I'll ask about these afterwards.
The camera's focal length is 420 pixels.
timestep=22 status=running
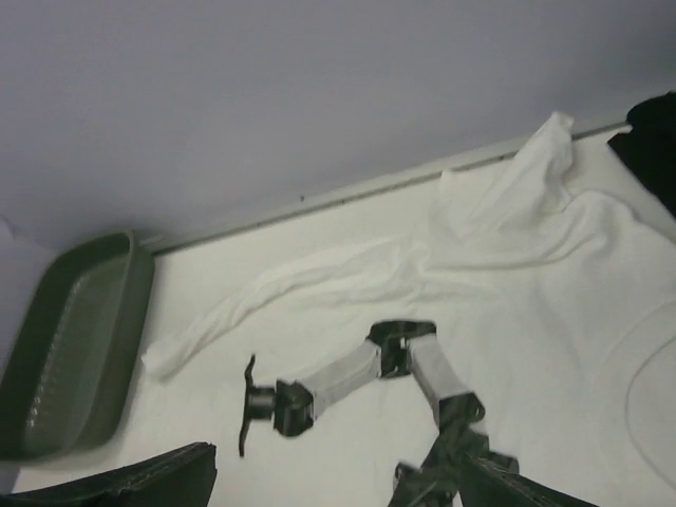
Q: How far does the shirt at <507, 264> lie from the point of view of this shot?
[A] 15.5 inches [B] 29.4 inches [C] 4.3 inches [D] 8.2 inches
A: A
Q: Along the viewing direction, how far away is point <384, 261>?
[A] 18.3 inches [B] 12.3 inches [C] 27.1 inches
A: A
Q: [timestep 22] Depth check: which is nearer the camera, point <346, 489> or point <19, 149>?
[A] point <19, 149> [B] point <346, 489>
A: B
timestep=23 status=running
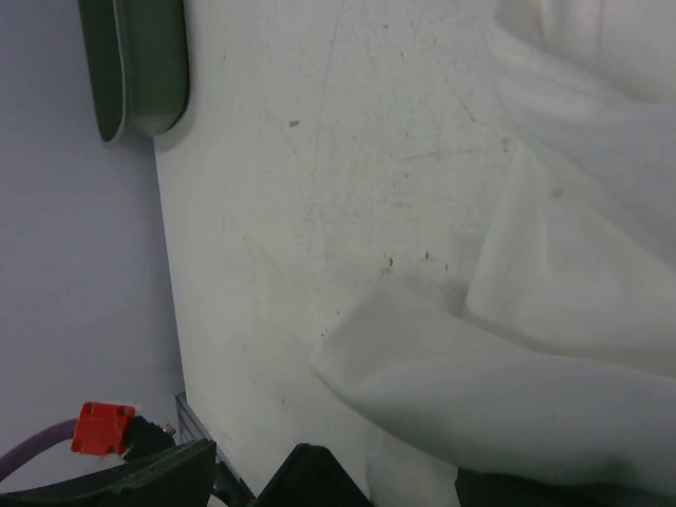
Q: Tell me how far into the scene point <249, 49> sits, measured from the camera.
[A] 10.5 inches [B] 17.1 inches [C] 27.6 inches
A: A
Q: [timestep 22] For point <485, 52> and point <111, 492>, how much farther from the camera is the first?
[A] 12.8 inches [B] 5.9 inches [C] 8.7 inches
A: A
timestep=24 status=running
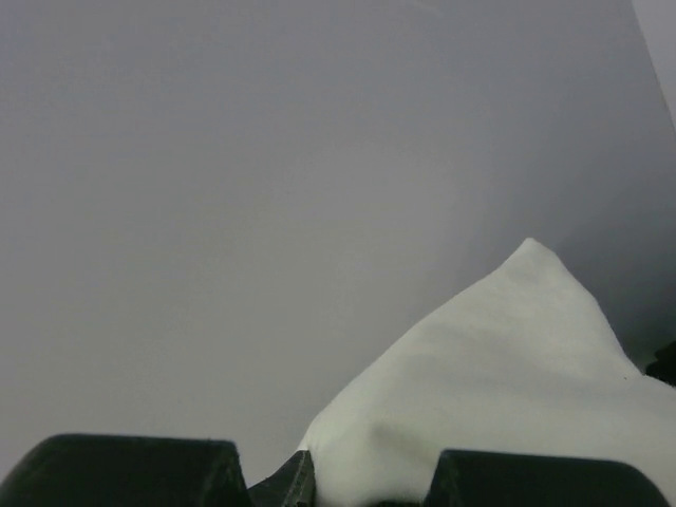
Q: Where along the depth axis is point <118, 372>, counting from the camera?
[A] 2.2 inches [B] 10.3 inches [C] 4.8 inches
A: B
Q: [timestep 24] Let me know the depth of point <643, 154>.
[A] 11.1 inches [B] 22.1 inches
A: A
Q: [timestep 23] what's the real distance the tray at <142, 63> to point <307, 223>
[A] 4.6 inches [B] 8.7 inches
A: B
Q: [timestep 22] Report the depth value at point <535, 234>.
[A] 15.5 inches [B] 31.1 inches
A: A
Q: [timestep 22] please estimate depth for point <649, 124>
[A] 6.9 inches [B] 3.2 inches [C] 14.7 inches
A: C
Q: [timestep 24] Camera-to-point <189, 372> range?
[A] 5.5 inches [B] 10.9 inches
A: B
